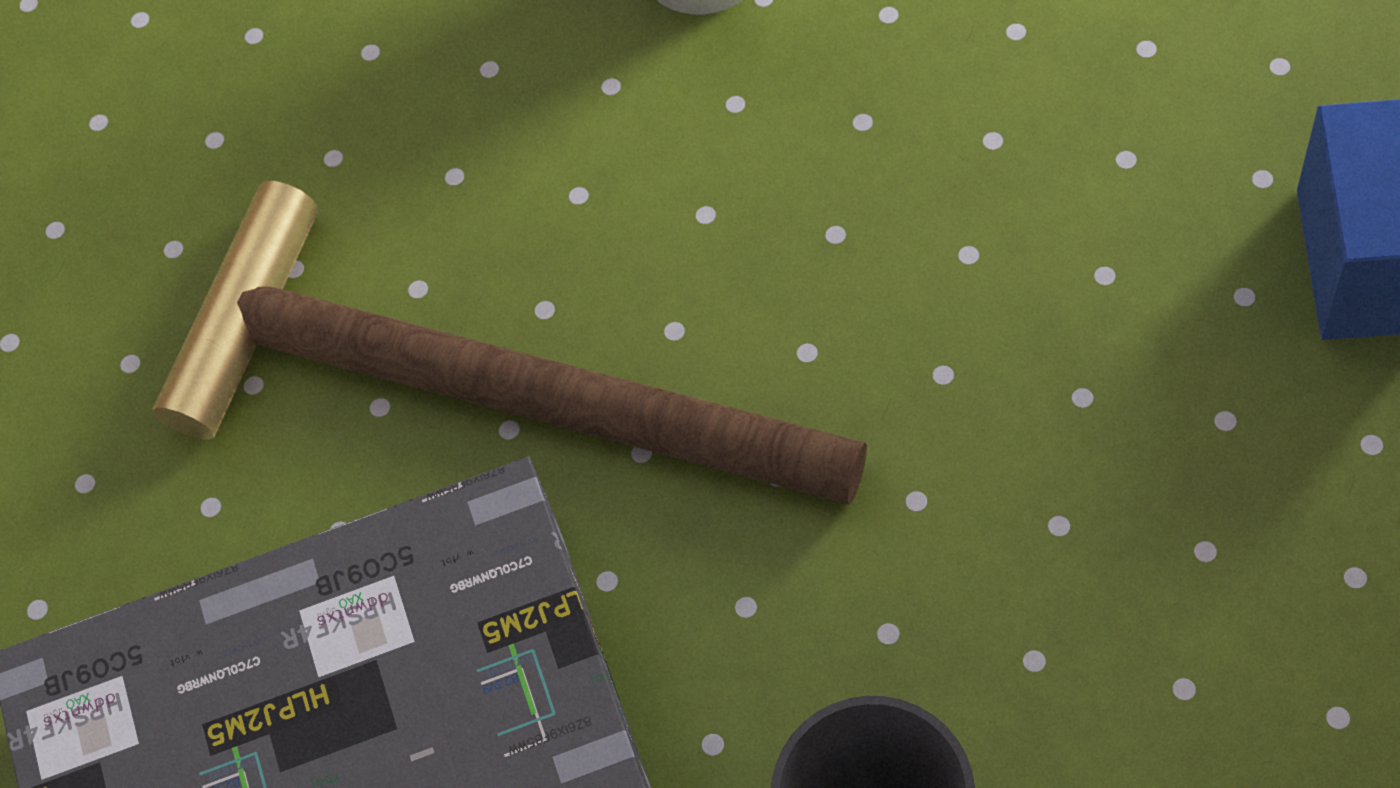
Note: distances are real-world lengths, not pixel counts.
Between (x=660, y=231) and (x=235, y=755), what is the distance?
11.27 inches

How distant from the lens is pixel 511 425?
2.999 ft

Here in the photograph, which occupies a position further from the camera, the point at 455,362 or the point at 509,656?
the point at 455,362

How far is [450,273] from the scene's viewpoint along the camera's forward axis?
949 mm

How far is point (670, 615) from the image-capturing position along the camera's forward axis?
871 mm

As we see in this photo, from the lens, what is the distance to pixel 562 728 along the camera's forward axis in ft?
2.599

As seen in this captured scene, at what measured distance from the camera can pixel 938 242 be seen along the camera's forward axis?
930mm

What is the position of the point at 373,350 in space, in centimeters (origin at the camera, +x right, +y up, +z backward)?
(-13.2, 1.8, -90.9)

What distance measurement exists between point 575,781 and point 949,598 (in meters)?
0.169

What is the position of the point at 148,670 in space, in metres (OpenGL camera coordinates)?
(-0.201, -0.101, -0.819)

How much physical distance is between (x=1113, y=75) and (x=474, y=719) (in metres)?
0.391

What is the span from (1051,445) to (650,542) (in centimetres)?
16.2

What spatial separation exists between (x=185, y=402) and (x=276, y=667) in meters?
0.143

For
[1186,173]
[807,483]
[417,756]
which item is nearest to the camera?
[417,756]

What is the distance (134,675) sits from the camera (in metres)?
0.819

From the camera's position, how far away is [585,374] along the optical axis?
89.4 centimetres

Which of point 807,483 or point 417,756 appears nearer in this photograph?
point 417,756

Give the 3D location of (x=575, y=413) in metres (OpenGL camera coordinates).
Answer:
(-0.049, -0.008, -0.890)

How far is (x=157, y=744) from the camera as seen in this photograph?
806 mm

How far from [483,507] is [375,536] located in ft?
0.136

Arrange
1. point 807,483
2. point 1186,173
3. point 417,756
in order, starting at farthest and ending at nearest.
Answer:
point 1186,173, point 807,483, point 417,756

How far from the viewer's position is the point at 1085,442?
34.78 inches
